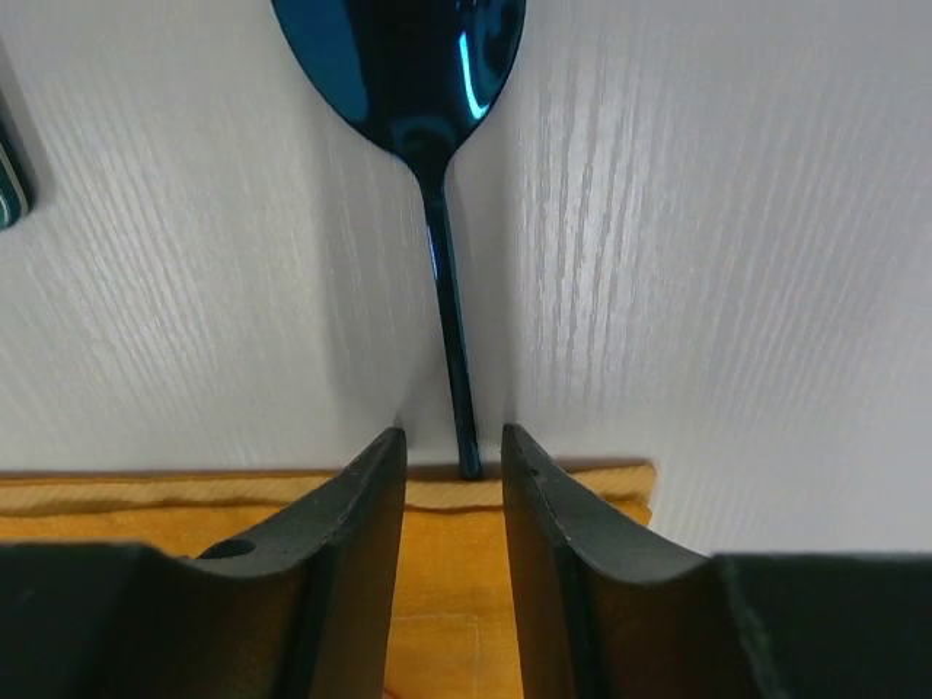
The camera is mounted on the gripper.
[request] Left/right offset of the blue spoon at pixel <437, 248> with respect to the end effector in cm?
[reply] 0.2 to the left
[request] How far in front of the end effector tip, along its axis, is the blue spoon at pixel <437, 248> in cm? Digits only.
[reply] 1.3
